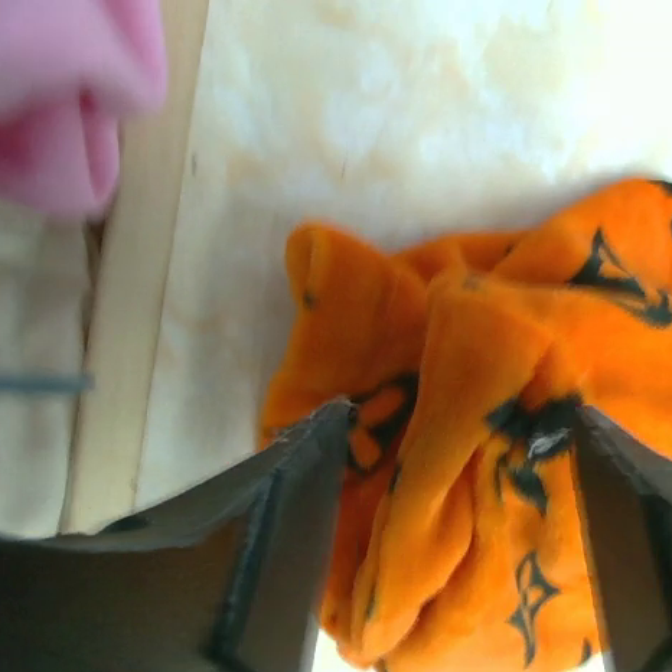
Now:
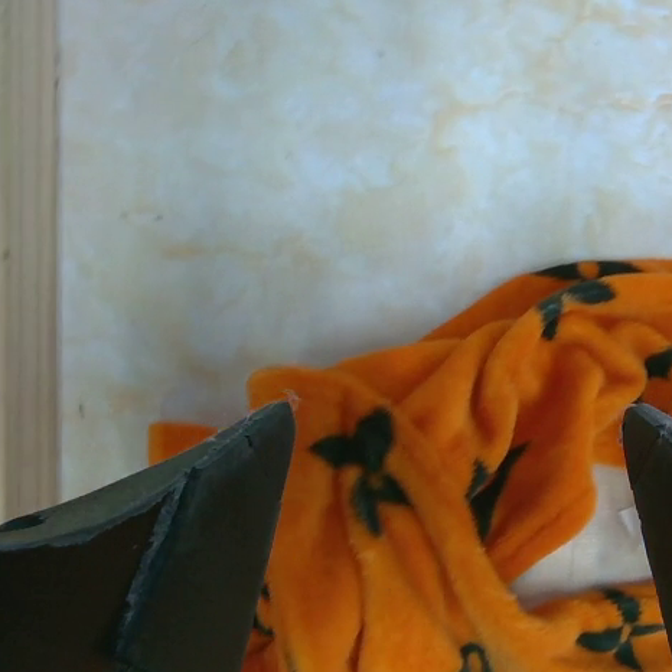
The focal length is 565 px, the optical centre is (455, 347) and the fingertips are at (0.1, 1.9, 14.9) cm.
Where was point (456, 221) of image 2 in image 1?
[587, 90]
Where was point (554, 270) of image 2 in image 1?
[663, 183]
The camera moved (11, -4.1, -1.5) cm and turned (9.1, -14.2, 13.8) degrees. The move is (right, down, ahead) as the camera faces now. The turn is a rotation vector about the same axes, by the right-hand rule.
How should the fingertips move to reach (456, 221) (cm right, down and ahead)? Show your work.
In image 1: (587, 90)
Lens distortion: small
With the camera's turn undone = (587, 90) rotated by (-9.1, 14.2, -13.8) degrees = (674, 136)
Shift in x = 674 - 456 = 218 px
Pixels from centre = 674 - 455 = 219 px
Depth = (focal length · move right - pixels from centre · move ahead) / shift = (565 · 11 - 219 · (-1.5)) / 218 = (6215 - (-328.5)) / 218 = 6543.5 / 218 = 30.0 cm
Right of the camera = (x - centre x) · depth / focal length = (456 - 455) · 30.0 / 565 = 0.1 cm
Down from the camera = (y - centre y) · depth / focal length = (221 - 347) · 30.0 / 565 = -6.7 cm
From the fingertips = (right, down, depth) - fingertips = (0.1, -6.7, 30.0) - (0.1, 1.9, 14.9) = (0.0, -8.6, 15.1) cm
Would closing now pinch that exact spot? no
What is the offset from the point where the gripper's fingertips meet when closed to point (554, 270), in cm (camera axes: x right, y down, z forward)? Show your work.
In image 1: (663, 183)
Lens distortion: small
With the camera's turn undone = (663, 183) rotated by (-9.1, 14.2, -13.8) degrees = (786, 197)
Shift in x = 786 - 554 = 232 px
Pixels from centre = 786 - 455 = 331 px
Depth = (focal length · move right - pixels from centre · move ahead) / shift = (565 · 11 - 331 · (-1.5)) / 232 = (6215 - (-496.5)) / 232 = 6711.5 / 232 = 28.9 cm
Right of the camera = (x - centre x) · depth / focal length = (554 - 455) · 28.9 / 565 = 5.1 cm
Down from the camera = (y - centre y) · depth / focal length = (270 - 347) · 28.9 / 565 = -3.9 cm
From the fingertips = (right, down, depth) - fingertips = (5.1, -3.9, 28.9) - (0.1, 1.9, 14.9) = (5.0, -5.8, 14.0) cm
Would closing now pinch that exact spot? no
